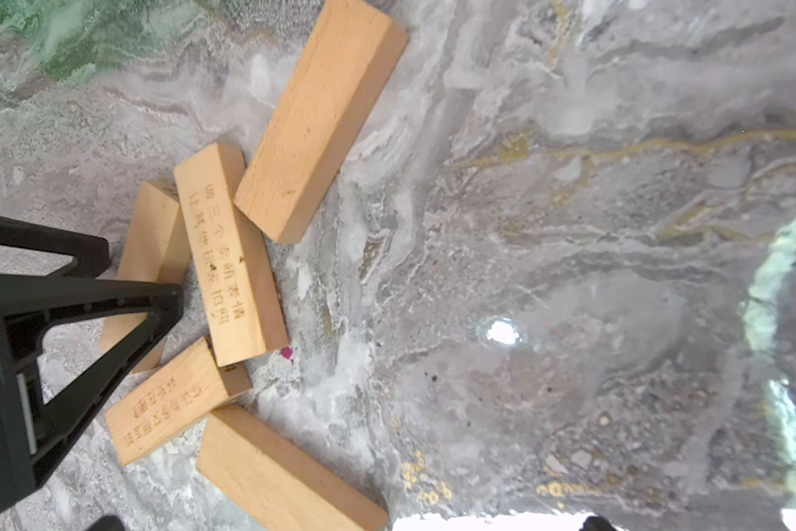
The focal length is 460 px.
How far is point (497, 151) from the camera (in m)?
0.135
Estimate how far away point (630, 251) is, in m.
0.121
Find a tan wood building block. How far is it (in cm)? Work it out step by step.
Location: (356, 40)
Opposite edges: (280, 100), (354, 139)
Size in the image = sqrt((354 - 280)^2 + (139 - 100)^2) = 84 px
True size: about 2.8 cm
Distance = focal length * true size / size in the image = 460 * 2.8 / 84 = 15.3 cm
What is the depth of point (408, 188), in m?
0.149
